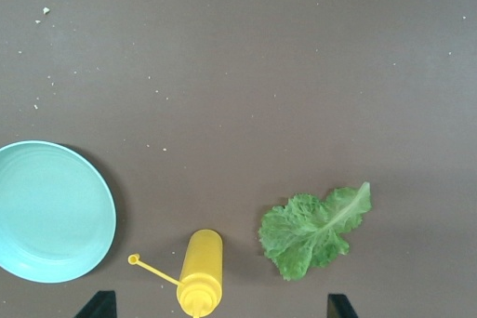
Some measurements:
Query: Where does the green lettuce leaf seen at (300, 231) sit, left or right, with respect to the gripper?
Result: Should be right.
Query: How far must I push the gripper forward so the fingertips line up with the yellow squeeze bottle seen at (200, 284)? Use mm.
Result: 194 millimeters from the fingertips.
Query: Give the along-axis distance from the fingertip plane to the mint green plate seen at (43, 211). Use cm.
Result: 33.7 centimeters ahead.
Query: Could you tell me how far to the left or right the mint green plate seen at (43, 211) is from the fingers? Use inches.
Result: I'd say 10.8 inches left.
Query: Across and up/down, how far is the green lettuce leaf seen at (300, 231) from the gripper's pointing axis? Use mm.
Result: It's 85 millimeters right and 61 millimeters down in the gripper's frame.
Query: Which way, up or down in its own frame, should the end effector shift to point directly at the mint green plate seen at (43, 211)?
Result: For pointing at the mint green plate seen at (43, 211), the required vertical shift in the end effector's frame is down.
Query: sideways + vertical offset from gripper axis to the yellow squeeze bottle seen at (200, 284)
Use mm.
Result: Move 37 millimeters left and 79 millimeters down.
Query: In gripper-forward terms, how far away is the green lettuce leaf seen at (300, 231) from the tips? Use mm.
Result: 321 millimeters ahead.
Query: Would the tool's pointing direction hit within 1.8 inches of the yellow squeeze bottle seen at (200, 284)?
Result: Nope
